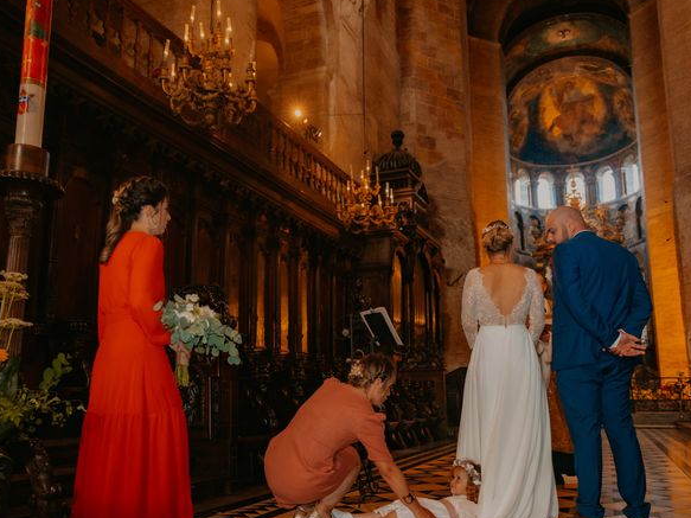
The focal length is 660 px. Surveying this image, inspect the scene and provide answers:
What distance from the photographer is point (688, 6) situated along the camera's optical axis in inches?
658

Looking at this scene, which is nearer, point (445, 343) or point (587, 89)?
point (445, 343)

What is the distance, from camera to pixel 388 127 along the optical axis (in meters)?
16.4

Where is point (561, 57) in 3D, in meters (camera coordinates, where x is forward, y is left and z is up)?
(31.36, -10.26, 9.58)

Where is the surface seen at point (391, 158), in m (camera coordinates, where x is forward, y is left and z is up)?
(14.00, -0.98, 2.14)

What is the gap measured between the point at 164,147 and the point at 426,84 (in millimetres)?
12373

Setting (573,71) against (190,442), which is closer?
(190,442)

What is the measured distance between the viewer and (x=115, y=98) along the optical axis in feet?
20.0

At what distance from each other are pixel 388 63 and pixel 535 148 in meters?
22.3

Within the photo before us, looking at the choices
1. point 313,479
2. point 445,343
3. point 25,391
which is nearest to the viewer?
point 25,391

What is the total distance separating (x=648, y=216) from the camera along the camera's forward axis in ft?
70.3

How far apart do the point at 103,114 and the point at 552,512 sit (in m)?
4.91

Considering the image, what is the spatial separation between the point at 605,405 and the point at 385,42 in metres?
14.5

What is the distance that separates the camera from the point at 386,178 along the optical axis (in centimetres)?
1374

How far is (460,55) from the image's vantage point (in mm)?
18819

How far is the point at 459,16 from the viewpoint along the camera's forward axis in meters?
19.1

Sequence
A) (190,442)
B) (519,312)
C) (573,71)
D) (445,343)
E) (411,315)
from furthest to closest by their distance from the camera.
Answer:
(573,71) → (445,343) → (411,315) → (190,442) → (519,312)

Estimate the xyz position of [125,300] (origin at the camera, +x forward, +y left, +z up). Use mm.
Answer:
(2485, 828, -156)

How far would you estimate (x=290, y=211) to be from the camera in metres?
9.45

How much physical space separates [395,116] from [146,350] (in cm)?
1528

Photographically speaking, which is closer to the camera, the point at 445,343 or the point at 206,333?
the point at 206,333

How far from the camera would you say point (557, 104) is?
114 feet

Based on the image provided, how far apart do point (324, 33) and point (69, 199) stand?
8780 millimetres
